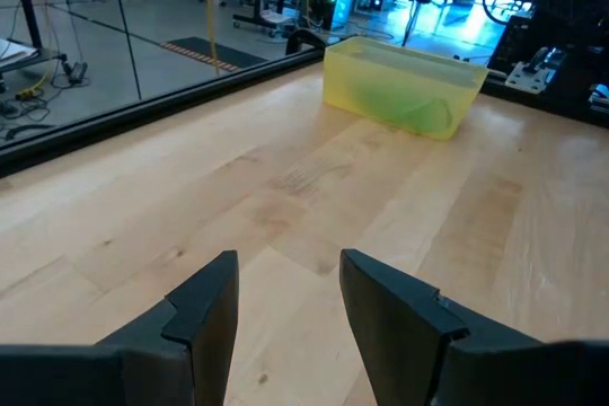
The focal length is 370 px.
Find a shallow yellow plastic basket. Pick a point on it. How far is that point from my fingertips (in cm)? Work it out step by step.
Where the fingertips would meet: pixel (287, 270), depth ≈ 11.0 cm
Shallow yellow plastic basket: pixel (404, 86), depth ≈ 42.2 cm
Forward = object depth - fingertip depth = 42.2 - 11.0 = 31.2 cm
Right of the fingertips ≈ 16.5 cm
Down from the fingertips ≈ -15.9 cm
Distance = √(forward² + right² + down²) = √(31.2² + 16.5² + (-15.9)²) = 38.7 cm
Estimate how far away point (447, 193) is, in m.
0.343
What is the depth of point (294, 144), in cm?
39.2
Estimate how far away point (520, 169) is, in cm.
39.4
